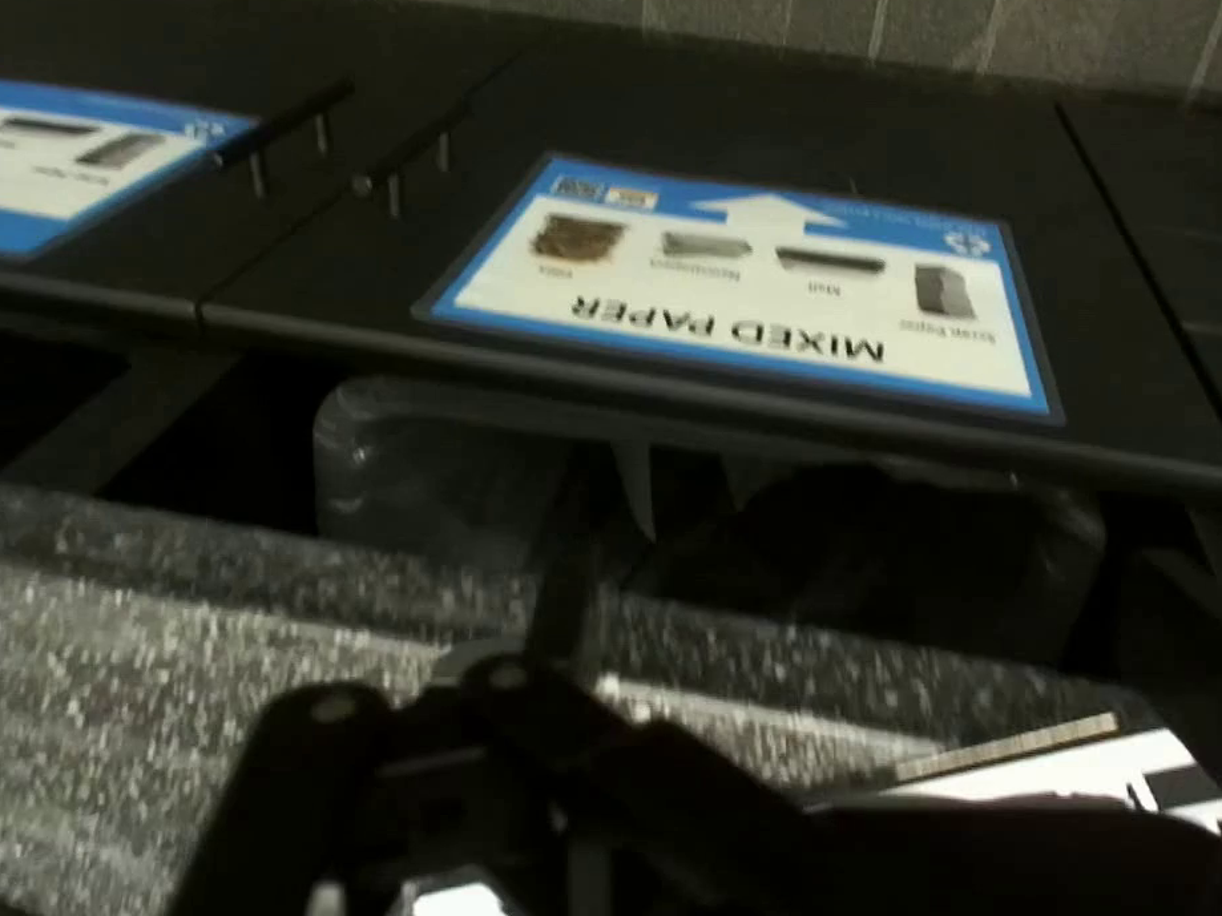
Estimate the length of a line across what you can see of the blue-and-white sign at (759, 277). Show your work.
Real size ≈ 29.1 cm
Opposite edges: (488, 234), (1034, 322)
Size in the image = √((1034 − 488)² + (322 − 234)²) = 553 px
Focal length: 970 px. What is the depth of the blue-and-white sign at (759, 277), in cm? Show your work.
Depth = focal length × real size / size in the image = 970 × 29.1 / 553 = 51.0 cm
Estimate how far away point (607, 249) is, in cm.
52.3
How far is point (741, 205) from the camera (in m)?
0.596
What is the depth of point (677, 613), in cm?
28.8
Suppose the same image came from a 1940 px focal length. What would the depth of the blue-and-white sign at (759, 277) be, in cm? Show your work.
Depth = focal length × real size / size in the image = 1940 × 29.1 / 553 = 102.1 cm
